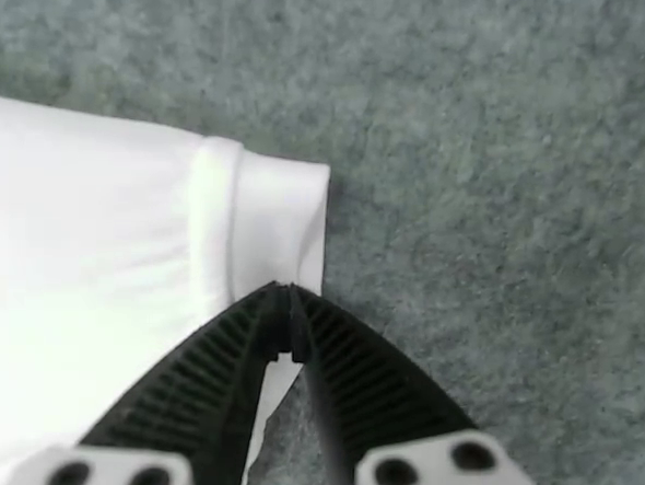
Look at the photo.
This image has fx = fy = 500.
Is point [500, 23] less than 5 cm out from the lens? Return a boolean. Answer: false
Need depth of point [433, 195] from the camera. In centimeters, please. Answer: 11.2 cm
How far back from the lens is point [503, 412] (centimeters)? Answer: 13.5 cm
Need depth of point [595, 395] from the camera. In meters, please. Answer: 0.134 m
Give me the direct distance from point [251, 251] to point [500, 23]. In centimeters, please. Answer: 7.1 cm
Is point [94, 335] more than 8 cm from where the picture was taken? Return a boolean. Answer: true
